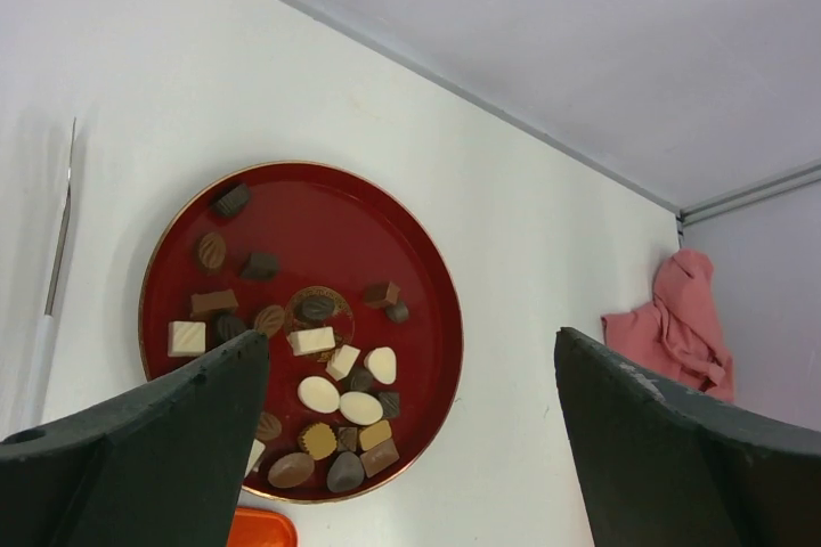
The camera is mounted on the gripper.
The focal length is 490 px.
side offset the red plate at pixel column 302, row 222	4.1 in to the left
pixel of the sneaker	sneaker not visible
